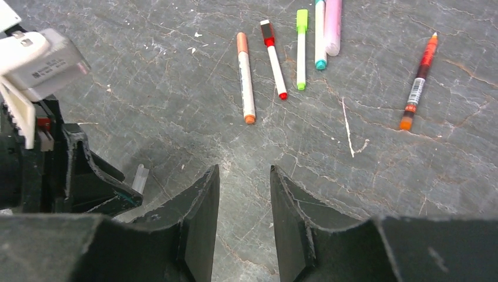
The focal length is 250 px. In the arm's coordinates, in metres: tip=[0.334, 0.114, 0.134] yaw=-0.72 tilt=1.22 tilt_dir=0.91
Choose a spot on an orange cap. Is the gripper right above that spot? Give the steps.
Orange cap: at (241, 36)
Where the gripper would land: (264, 195)
Gap right in the picture ≈ -0.025 m
Gap up in the picture ≈ 0.198 m
Picture right, in the arm's axes = (cos(yaw), sin(yaw)) = (cos(-0.72), sin(-0.72)) = (0.752, -0.659)
Picture up, in the arm's axes = (-sin(yaw), cos(yaw)) = (0.659, 0.752)
Move = gap right × picture right + gap up × picture up = -0.025 × (0.752, -0.659) + 0.198 × (0.659, 0.752) = (0.112, 0.165) m
Target = tip + move = (0.334, 0.114) + (0.112, 0.165) = (0.446, 0.279) m
Distance to move = √(0.112² + 0.165²) = 0.199 m
Lined up (within 0.02 m)? 0.199 ≥ 0.02, so no
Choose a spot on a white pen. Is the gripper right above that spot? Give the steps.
White pen: at (246, 83)
Where the gripper would land: (264, 195)
Gap right in the picture ≈ -0.018 m
Gap up in the picture ≈ 0.129 m
Picture right, in the arm's axes = (cos(yaw), sin(yaw)) = (cos(-0.72), sin(-0.72)) = (0.752, -0.659)
Picture up, in the arm's axes = (-sin(yaw), cos(yaw)) = (0.659, 0.752)
Move = gap right × picture right + gap up × picture up = -0.018 × (0.752, -0.659) + 0.129 × (0.659, 0.752) = (0.071, 0.109) m
Target = tip + move = (0.334, 0.114) + (0.071, 0.109) = (0.405, 0.223) m
Distance to move = √(0.071² + 0.109²) = 0.130 m
Lined up (within 0.02 m)? 0.130 ≥ 0.02, so no
